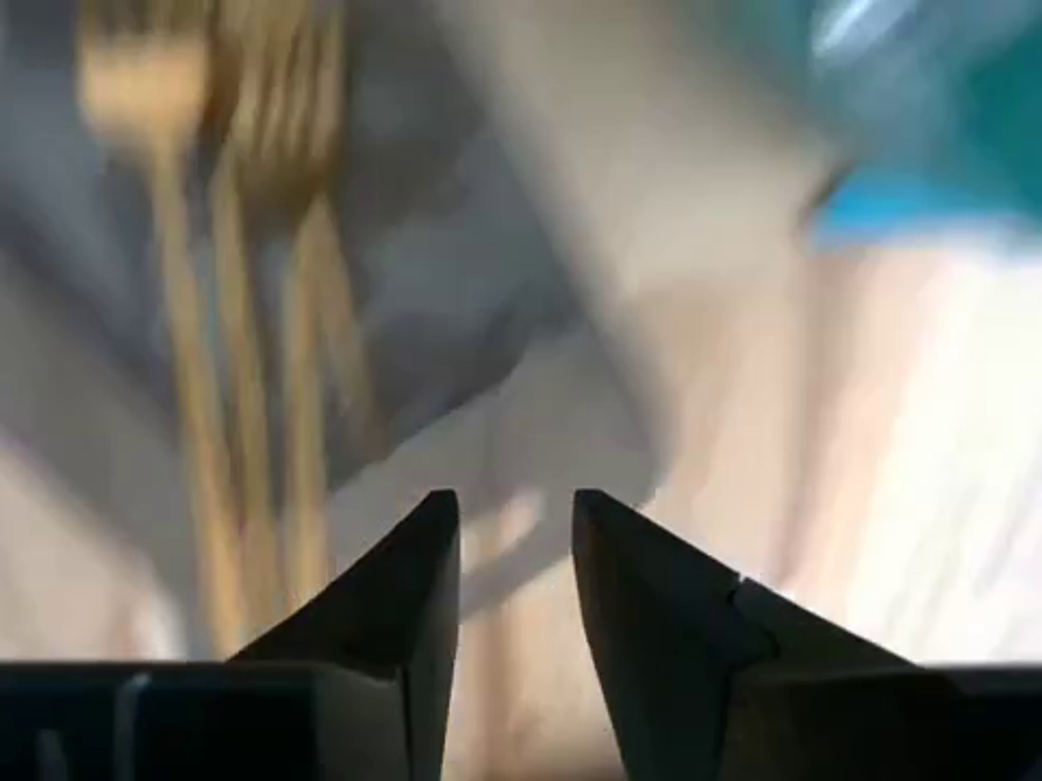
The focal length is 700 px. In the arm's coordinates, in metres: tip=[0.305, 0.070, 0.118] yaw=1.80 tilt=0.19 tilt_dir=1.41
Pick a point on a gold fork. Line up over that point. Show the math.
Gold fork: pixel (144, 35)
Where the gripper would land: (424, 289)
Error right in the image ≈ -0.065 m
Error up in the image ≈ 0.070 m
Image right, in the arm's axes = (cos(yaw), sin(yaw)) = (cos(1.80), sin(1.80)) = (-0.227, 0.974)
Image up, in the arm's axes = (-sin(yaw), cos(yaw)) = (-0.974, -0.227)
Move = error right × image right + error up × image up = -0.065 × (-0.227, 0.974) + 0.070 × (-0.974, -0.227) = (-0.053, -0.079) m
New position = tip + move = (0.305, 0.070) + (-0.053, -0.079) = (0.252, -0.009) m
Length of the move = √((-0.053)² + (-0.079)²) = 0.095 m
Lined up before moving (within 0.02 m)? 0.095 ≥ 0.02, so no
